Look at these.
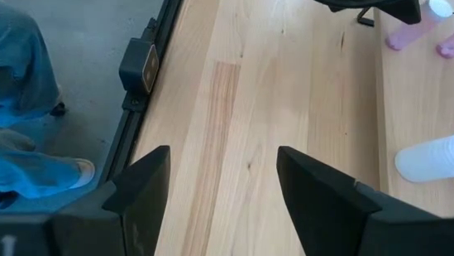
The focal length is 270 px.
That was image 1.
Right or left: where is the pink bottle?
right
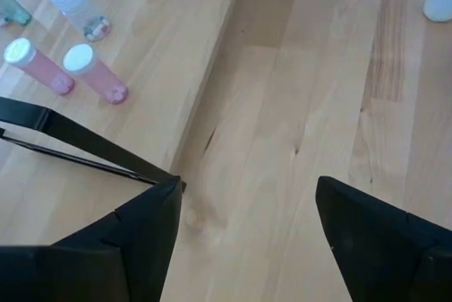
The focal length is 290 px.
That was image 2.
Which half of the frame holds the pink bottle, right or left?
left
